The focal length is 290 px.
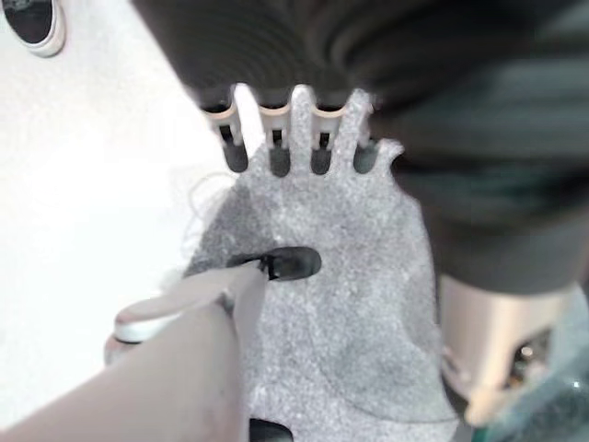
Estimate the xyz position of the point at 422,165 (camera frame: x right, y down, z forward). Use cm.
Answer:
(3.6, -2.1, 8.5)

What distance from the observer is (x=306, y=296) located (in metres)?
0.601

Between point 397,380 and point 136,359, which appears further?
point 397,380

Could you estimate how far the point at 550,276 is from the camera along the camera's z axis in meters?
0.093

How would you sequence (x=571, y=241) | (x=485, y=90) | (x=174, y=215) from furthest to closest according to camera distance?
(x=174, y=215) > (x=571, y=241) > (x=485, y=90)

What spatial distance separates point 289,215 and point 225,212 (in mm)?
131

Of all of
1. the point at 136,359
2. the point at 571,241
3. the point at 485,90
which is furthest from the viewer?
the point at 136,359

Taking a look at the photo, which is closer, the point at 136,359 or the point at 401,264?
the point at 136,359

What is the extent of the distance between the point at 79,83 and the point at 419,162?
0.743m

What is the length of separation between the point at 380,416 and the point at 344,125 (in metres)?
0.614

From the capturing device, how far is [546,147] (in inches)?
2.50

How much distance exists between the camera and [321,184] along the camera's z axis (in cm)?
60.0

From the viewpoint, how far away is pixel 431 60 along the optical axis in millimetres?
64

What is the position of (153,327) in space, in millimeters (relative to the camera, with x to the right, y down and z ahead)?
(-118, 72, 233)

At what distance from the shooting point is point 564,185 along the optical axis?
72mm

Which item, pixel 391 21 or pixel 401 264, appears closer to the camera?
pixel 391 21

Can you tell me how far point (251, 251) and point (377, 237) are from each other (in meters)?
0.266

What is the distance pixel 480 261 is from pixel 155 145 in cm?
63.2

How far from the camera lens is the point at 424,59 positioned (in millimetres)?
65

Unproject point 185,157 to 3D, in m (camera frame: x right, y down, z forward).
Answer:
(-0.233, -0.160, 0.587)

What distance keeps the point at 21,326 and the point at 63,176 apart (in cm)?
31.1

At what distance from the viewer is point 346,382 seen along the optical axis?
1.996ft

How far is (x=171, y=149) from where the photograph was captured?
23.08 inches
